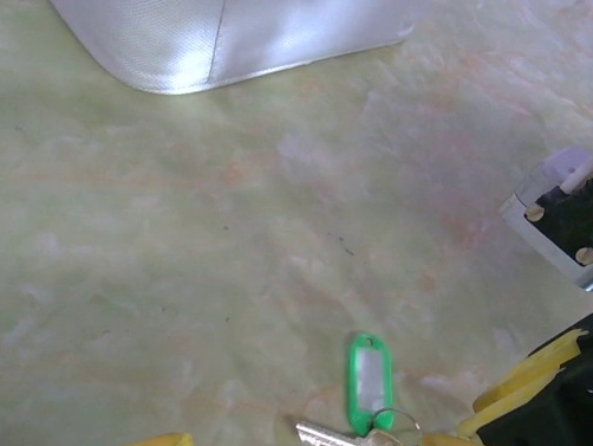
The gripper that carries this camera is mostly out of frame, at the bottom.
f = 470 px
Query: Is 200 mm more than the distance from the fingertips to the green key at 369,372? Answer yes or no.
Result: yes
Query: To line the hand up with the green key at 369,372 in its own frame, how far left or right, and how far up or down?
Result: 30 mm right, 74 mm down
